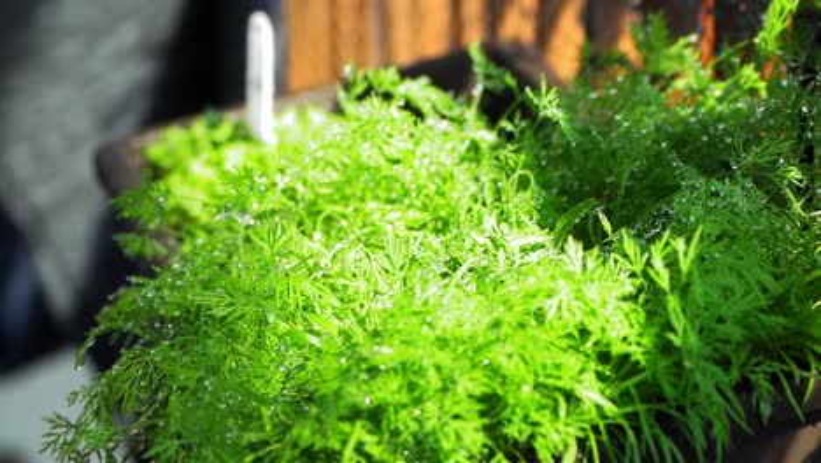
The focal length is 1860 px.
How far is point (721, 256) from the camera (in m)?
0.727
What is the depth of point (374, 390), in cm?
70.4
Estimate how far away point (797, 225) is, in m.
0.766
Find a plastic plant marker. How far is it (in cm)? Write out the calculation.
Location: (260, 76)
Endpoints: (258, 11), (262, 141)
Span in pixels = sqrt((262 - 258)^2 + (141 - 11)^2) = 130 px
Physical span: about 7.5 cm
Distance = focal length * physical span / span in pixels = 1860 * 7.5 / 130 = 107.3 cm
